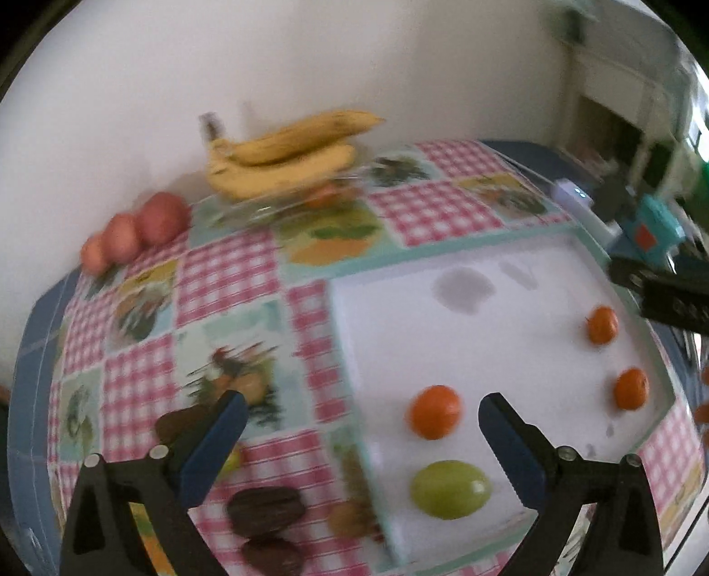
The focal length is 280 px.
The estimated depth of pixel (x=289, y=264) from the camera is 26.8 cm.
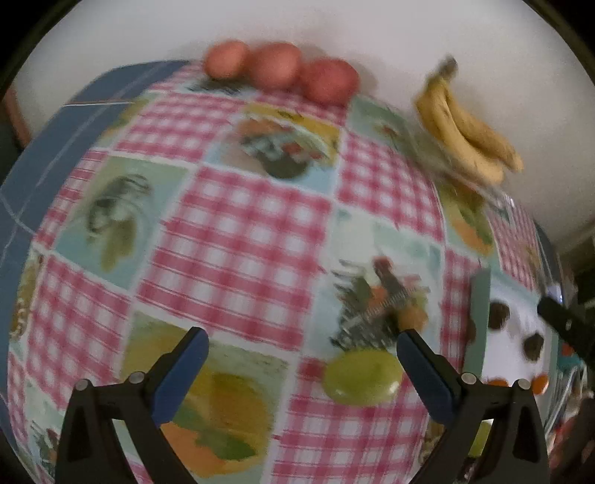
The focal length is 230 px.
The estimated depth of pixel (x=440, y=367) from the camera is 7.0 cm.
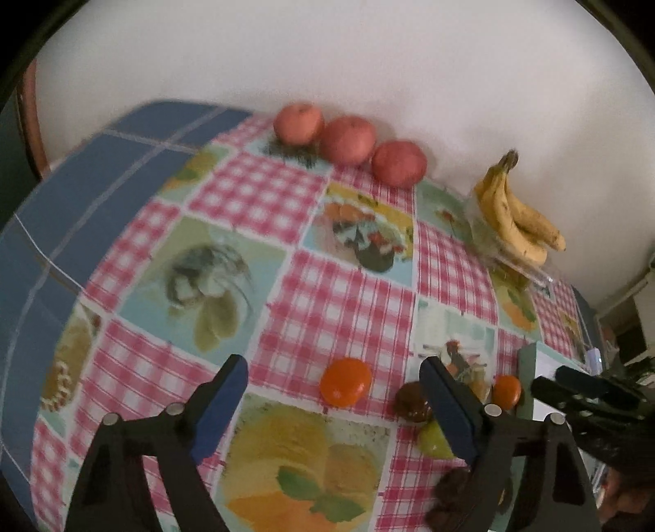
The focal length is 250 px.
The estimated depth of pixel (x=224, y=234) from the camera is 21.0 cm.
